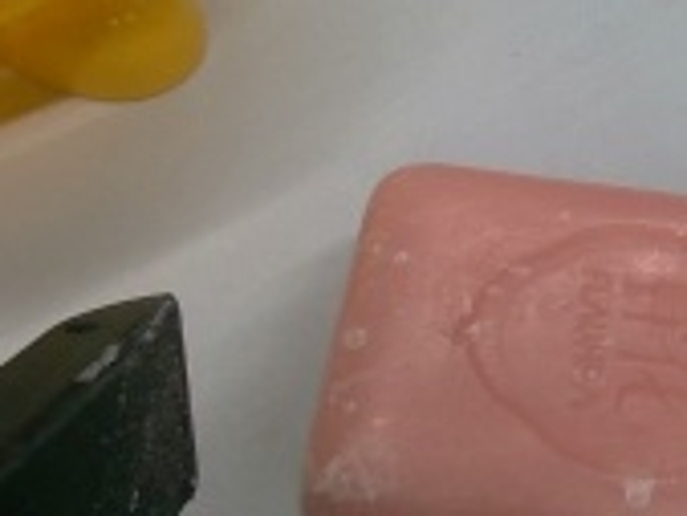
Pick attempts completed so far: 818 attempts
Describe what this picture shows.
A pink bar with rounded corners and a stamped design sits on a pale surface, with a dark angular object at the lower left and part of a glossy yellow object at the top left.
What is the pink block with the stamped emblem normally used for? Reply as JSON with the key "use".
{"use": "washing hands or body"}
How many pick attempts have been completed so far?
So far, 818 pick attempts have been completed.
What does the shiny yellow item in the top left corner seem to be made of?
Translucent plastic or gel-like material
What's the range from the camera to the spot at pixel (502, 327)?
10.4 centimeters from the camera.
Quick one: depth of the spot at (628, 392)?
Maybe 9.8 centimeters.
